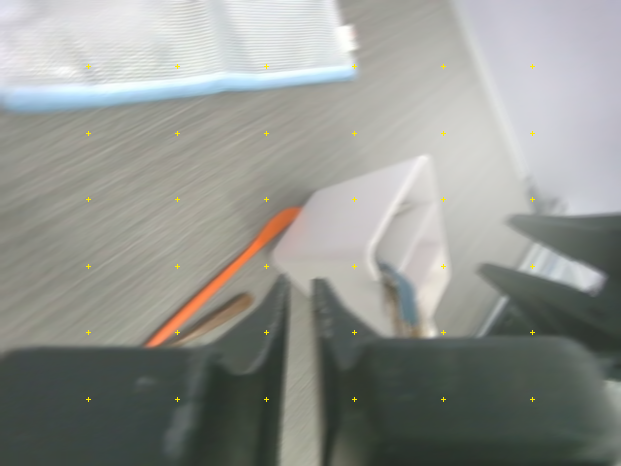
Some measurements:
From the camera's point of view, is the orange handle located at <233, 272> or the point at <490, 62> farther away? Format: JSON {"value": "point at <490, 62>"}
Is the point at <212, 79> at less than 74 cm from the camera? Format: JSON {"value": true}
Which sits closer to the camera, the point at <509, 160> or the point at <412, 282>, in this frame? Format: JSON {"value": "point at <412, 282>"}
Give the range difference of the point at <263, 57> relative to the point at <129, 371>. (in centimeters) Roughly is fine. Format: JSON {"value_cm": 32}
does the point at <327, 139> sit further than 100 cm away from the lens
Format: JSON {"value": false}
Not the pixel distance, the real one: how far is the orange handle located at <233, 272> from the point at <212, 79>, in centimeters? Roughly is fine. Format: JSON {"value_cm": 16}
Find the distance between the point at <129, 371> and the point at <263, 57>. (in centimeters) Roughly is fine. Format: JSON {"value_cm": 37}
